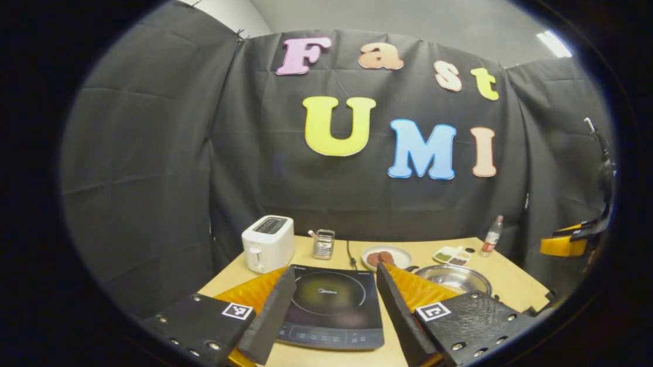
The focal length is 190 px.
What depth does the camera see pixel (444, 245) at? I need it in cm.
Roughly 80 centimeters.

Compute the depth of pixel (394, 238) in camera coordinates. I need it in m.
Roughly 0.93 meters.

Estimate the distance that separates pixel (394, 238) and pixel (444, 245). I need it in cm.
Roughly 29 centimeters.

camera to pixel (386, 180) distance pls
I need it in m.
Roughly 0.90 meters.

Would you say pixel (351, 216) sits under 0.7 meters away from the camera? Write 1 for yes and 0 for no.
0

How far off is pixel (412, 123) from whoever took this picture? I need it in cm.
Roughly 84 centimeters.

